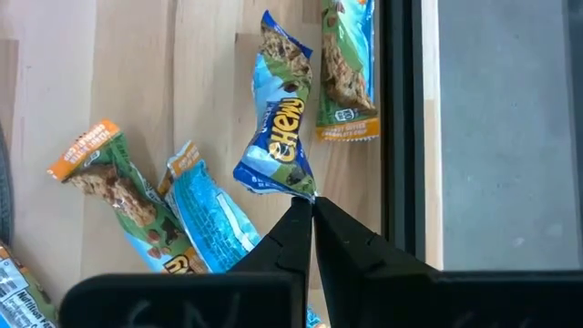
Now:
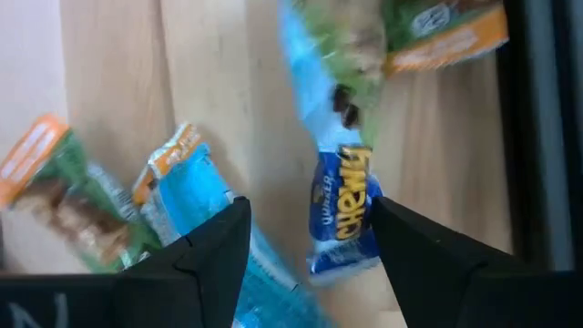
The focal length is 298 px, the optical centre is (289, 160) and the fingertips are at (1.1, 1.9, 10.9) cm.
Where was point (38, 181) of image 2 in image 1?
[96, 165]
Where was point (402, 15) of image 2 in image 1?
[330, 109]
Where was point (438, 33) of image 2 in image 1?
[348, 122]
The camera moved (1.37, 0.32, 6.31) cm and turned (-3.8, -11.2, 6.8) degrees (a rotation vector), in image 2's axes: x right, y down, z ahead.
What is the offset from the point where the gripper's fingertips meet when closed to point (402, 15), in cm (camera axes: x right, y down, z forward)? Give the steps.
Match in image 1: (330, 109)
Lens distortion: small
Without the rotation = (330, 109) rotated by (3.8, 11.2, -6.8) degrees = (385, 77)
Shift in y = 77 - 15 = 62 px
Pixels from centre = 77 - 160 = -83 px
Depth = (focal length * move down - pixels from centre * move ahead) / shift = (298 * 0.32 - (-83) * 6.31) / 62 = (95.36 - (-523.73)) / 62 = 619.09 / 62 = 10.0 cm
Right of the camera = (x - centre x) * depth / focal length = (402 - 289) * 10.0 / 298 = 3.8 cm
Down from the camera = (y - centre y) * depth / focal length = (15 - 160) * 10.0 / 298 = -4.9 cm
From the fingertips = (right, down, depth) - fingertips = (3.8, -4.9, 10.0) - (1.1, 1.9, 10.9) = (2.7, -6.8, -0.9) cm
Between the fingers? no
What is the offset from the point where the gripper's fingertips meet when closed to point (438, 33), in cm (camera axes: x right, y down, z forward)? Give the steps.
Match in image 1: (348, 122)
Lens distortion: small
Without the rotation = (348, 122) rotated by (3.8, 11.2, -6.8) degrees = (406, 88)
Shift in y = 88 - 33 = 55 px
Pixels from centre = 88 - 160 = -72 px
Depth = (focal length * move down - pixels from centre * move ahead) / shift = (298 * 0.32 - (-72) * 6.31) / 55 = (95.36 - (-454.32)) / 55 = 549.68 / 55 = 10.0 cm
Right of the camera = (x - centre x) * depth / focal length = (438 - 289) * 10.0 / 298 = 5.0 cm
Down from the camera = (y - centre y) * depth / focal length = (33 - 160) * 10.0 / 298 = -4.3 cm
From the fingertips = (right, down, depth) - fingertips = (5.0, -4.3, 10.0) - (1.1, 1.9, 10.9) = (3.9, -6.2, -0.9) cm
Between the fingers? no
